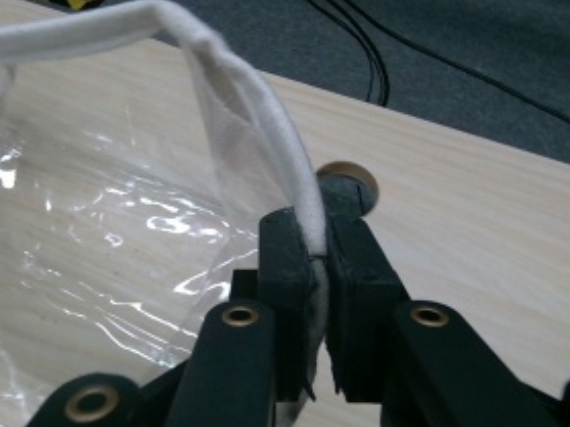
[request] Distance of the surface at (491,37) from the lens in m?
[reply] Roughly 1.30 m from the viewpoint.
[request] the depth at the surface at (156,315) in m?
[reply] It's 0.28 m away.
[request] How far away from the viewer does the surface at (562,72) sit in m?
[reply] About 1.24 m.
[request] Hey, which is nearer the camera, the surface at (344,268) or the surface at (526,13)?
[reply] The surface at (344,268) sits closer.
